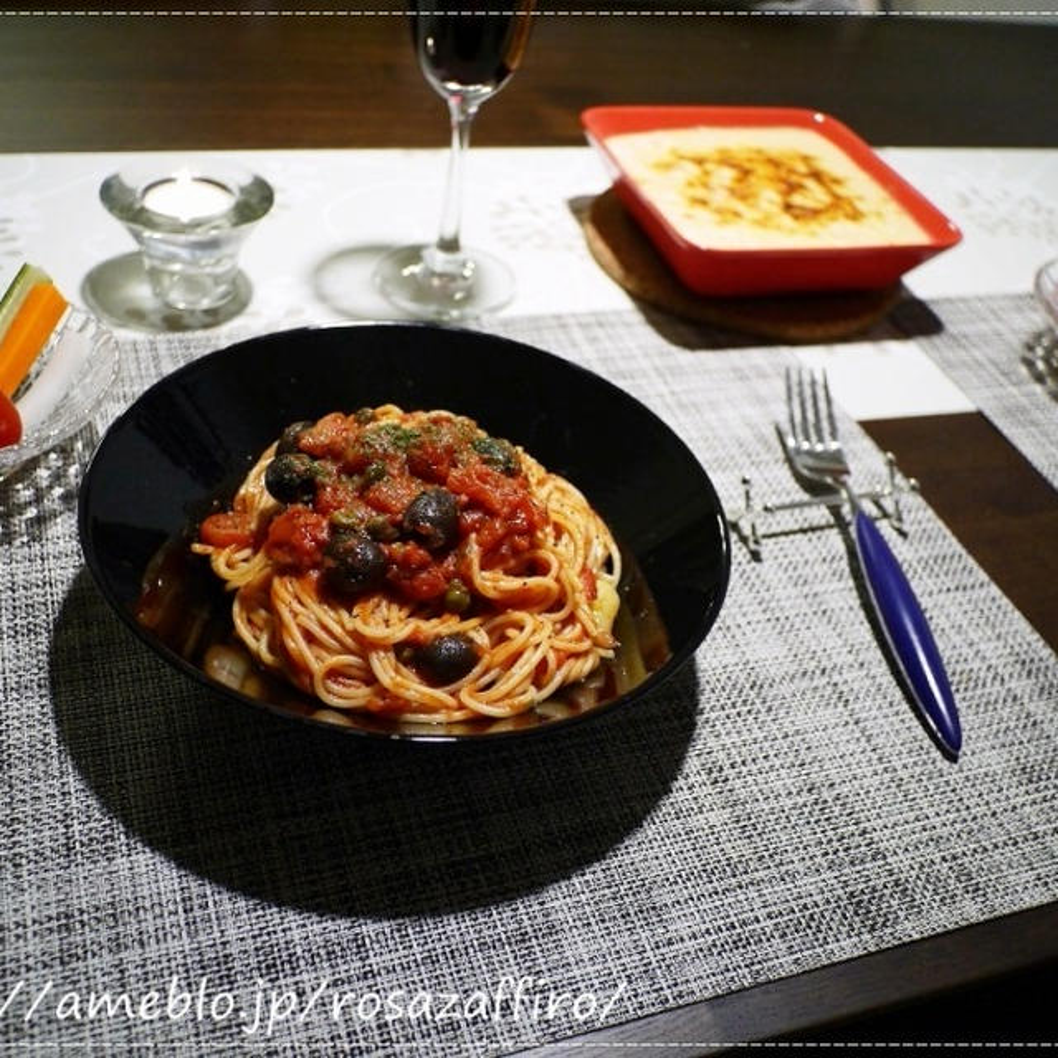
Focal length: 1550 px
Can you tell how far the black bowl located at x=407, y=374 is from the camera?
A) 564mm
B) 933mm

A)

What is the true 3D distance from the spaghetti located at x=414, y=567 to the point at x=972, y=812?
A) 24mm
B) 48mm
C) 197mm
D) 97mm

C)

I'd like the distance from the camera to the point at x=650, y=802.
A) 1571mm
B) 272mm
C) 875mm
D) 488mm

D)

Find out if the glass candle holder is farther than 320mm from the camera
A) Yes
B) No

A)

